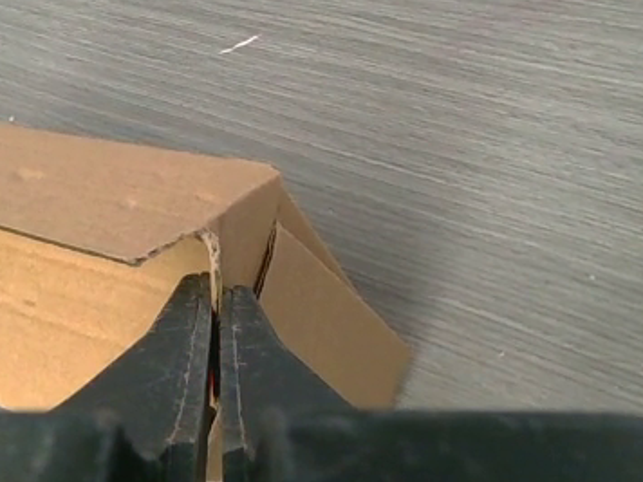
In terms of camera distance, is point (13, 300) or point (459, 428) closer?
point (459, 428)

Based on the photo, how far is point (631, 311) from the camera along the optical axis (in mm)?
306

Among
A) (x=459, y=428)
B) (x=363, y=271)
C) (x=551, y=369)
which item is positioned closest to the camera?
(x=459, y=428)

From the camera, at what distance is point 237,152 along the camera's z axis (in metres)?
0.375

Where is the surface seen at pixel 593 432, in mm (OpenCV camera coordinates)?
(13, 9, 37)

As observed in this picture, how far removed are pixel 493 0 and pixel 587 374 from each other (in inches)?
7.13

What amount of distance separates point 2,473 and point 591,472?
2.8cm

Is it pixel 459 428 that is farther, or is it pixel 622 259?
pixel 622 259

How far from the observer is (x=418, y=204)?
341mm

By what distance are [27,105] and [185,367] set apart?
15.13 inches

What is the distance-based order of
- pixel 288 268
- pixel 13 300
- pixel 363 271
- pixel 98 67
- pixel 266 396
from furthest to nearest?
pixel 98 67 → pixel 363 271 → pixel 13 300 → pixel 288 268 → pixel 266 396

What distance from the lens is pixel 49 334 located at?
20.3cm

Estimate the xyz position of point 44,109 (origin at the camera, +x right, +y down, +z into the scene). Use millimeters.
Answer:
(-173, -82, 422)

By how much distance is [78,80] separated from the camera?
41.9 cm

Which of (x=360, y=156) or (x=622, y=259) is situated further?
(x=360, y=156)

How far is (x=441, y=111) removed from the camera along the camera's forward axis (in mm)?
349

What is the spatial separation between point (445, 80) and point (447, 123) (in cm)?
2.3

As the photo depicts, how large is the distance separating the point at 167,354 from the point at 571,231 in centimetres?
25.6

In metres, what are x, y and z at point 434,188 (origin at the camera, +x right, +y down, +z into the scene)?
(0.052, -0.025, 0.341)

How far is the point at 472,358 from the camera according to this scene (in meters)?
0.318

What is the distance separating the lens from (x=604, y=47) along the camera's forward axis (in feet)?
1.100

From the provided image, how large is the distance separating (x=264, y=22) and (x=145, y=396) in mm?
337

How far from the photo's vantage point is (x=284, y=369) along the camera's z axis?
0.318 feet
